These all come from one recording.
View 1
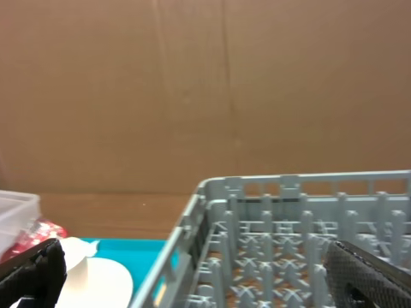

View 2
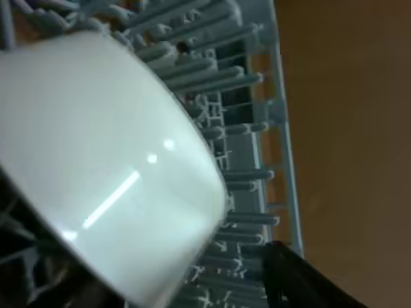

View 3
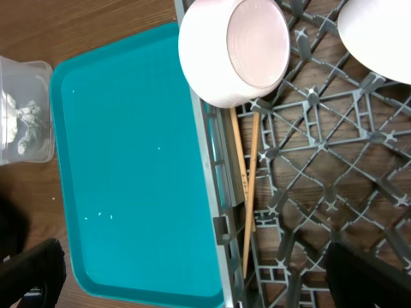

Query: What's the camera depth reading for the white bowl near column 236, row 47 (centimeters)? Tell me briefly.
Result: That's 24.2 centimetres.
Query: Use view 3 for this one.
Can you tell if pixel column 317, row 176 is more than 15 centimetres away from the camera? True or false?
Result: True.
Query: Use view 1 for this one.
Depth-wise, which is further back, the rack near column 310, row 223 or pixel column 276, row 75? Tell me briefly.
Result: Pixel column 276, row 75, I'd say.
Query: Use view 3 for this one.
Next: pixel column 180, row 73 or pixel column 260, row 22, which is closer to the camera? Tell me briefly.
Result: That would be pixel column 260, row 22.
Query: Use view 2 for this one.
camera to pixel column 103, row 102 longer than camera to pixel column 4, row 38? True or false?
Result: False.
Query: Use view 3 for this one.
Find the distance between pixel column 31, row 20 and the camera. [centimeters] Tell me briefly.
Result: Somewhere near 51.8 centimetres.
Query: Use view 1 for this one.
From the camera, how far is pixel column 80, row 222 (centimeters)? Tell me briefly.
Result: 62.3 centimetres, roughly.
